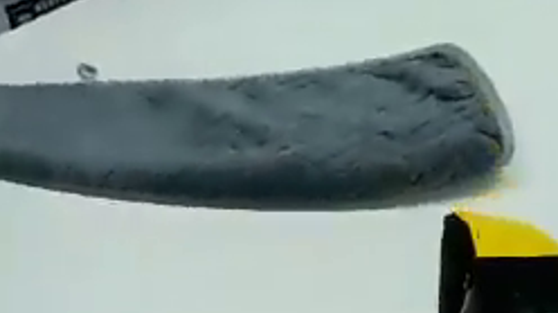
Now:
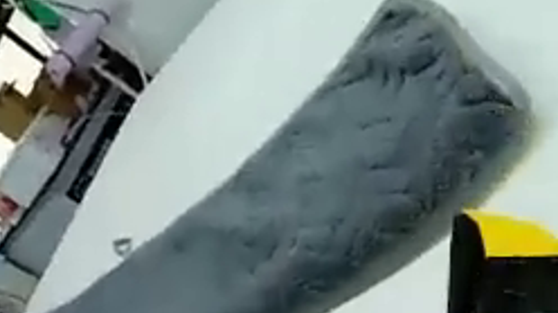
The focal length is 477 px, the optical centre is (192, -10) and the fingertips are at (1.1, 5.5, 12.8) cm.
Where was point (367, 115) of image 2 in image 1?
[386, 103]
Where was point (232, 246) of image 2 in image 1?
[219, 124]
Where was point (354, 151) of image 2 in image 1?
[365, 118]
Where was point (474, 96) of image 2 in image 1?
[487, 130]
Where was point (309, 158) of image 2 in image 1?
[317, 103]
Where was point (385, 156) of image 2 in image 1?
[396, 132]
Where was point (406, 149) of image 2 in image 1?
[414, 136]
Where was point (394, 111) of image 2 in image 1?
[411, 111]
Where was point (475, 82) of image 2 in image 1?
[491, 123]
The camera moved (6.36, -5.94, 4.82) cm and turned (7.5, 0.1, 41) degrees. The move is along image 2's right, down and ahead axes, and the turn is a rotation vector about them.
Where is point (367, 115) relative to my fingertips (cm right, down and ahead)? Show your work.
Same point in image 1: (386, 103)
Lens distortion: too large to triangulate
Depth ≈ 23.0 cm
Right of the camera ≈ 9.1 cm
Down from the camera ≈ 6.5 cm
From the fingertips = (right, down, depth) - fingertips = (9.1, 6.5, 23.0) - (1.1, 5.5, 12.8) = (8.0, 1.0, 10.2) cm
Would closing now pinch that exact spot? no
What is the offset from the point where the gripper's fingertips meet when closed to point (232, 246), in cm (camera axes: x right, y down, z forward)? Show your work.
Same point in image 1: (219, 124)
Lens distortion: too large to triangulate
Depth ≈ 26.1 cm
Right of the camera ≈ 2.5 cm
Down from the camera ≈ 15.7 cm
From the fingertips = (right, down, depth) - fingertips = (2.5, 15.7, 26.1) - (1.1, 5.5, 12.8) = (1.4, 10.2, 13.3) cm
Would closing now pinch that exact spot? no
